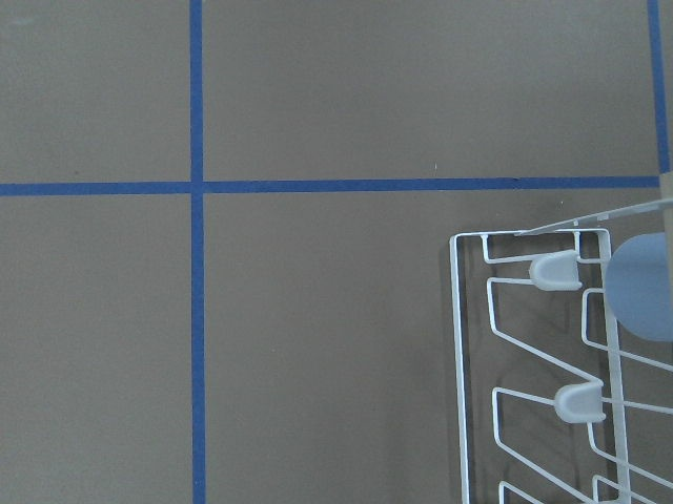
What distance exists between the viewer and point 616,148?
42.3 centimetres

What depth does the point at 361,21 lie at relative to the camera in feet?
1.38

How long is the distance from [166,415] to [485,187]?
12.67 inches

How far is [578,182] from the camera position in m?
0.42

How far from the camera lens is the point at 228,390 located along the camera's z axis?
392 millimetres

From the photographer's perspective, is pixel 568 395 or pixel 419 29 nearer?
pixel 568 395

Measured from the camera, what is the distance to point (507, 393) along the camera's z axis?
15.72 inches

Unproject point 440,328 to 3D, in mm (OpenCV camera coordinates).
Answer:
(86, 61, 404)

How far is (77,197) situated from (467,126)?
330mm

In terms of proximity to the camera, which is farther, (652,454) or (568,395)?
(652,454)

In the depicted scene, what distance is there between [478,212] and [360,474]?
236 mm

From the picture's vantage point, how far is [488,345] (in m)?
0.40

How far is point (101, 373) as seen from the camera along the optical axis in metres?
0.39

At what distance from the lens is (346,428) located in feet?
1.29

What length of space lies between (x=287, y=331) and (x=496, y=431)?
188mm

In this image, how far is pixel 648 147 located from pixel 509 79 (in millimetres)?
135

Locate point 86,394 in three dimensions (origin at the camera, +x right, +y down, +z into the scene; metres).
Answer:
(-0.198, 0.112, 0.387)

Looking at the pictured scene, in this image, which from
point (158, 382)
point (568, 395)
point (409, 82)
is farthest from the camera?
point (409, 82)

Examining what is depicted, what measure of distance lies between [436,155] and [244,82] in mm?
174

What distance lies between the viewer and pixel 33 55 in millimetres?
405

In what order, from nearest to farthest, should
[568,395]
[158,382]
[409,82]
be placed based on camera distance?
[568,395]
[158,382]
[409,82]

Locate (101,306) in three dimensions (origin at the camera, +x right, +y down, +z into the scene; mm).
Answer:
(-189, 42, 393)

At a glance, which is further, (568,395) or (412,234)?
(412,234)
